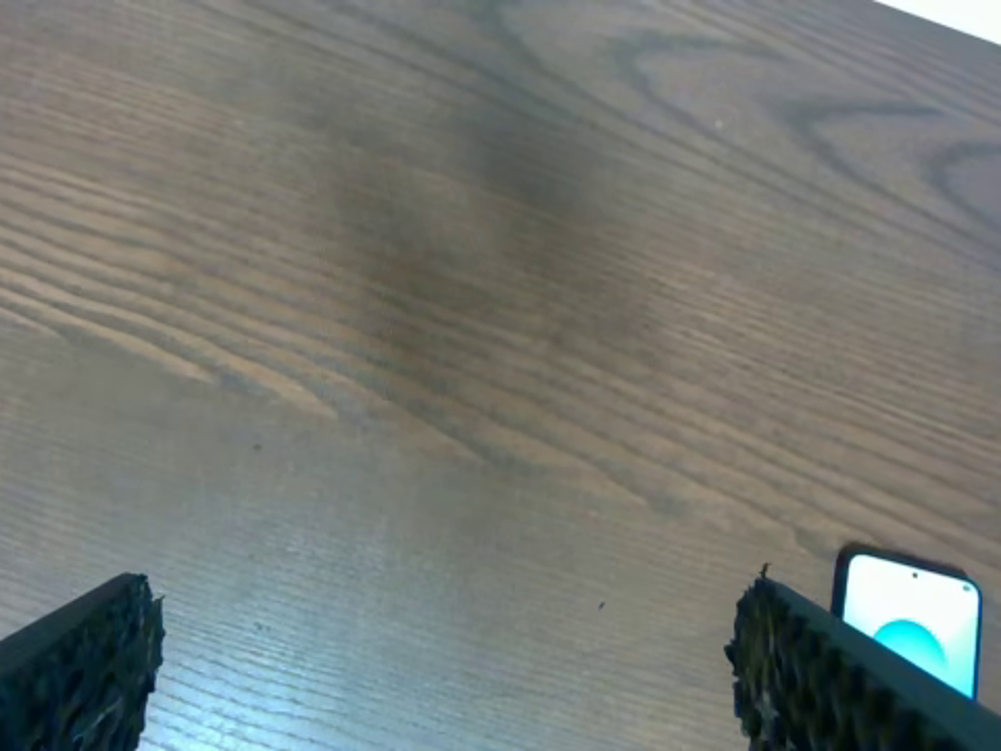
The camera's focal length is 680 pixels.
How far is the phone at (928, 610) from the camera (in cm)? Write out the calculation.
Real size ~ 8.0 cm
Edge pixels: (838, 556), (979, 642)
Size in pixels = sqrt((979 - 838)**2 + (642 - 556)**2) = 165 px
Depth = focal length * real size / size in pixels = 680 * 8.0 / 165 = 33.0 cm
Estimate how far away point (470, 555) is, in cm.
32.6
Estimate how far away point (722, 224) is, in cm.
38.3
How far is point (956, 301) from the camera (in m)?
0.391
